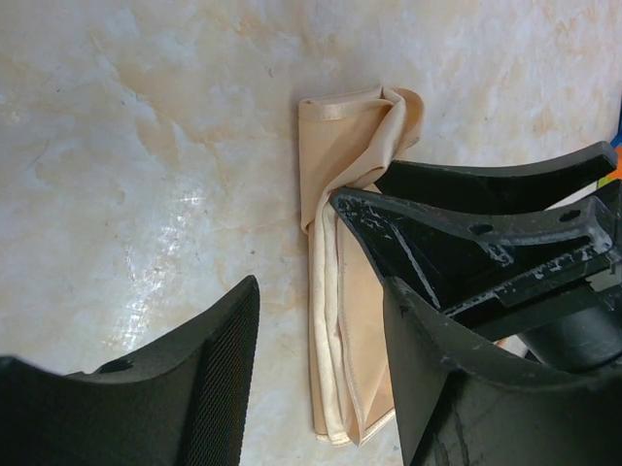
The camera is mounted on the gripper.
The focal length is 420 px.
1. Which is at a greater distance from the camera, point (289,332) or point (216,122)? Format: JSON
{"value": "point (289,332)"}
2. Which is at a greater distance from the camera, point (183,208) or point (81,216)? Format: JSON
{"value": "point (183,208)"}
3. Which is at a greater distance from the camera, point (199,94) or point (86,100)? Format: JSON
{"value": "point (199,94)"}
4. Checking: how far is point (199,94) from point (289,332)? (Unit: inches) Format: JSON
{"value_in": 6.3}
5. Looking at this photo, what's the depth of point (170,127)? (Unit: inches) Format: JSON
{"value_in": 7.7}
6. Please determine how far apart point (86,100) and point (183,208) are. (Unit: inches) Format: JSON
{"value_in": 2.5}
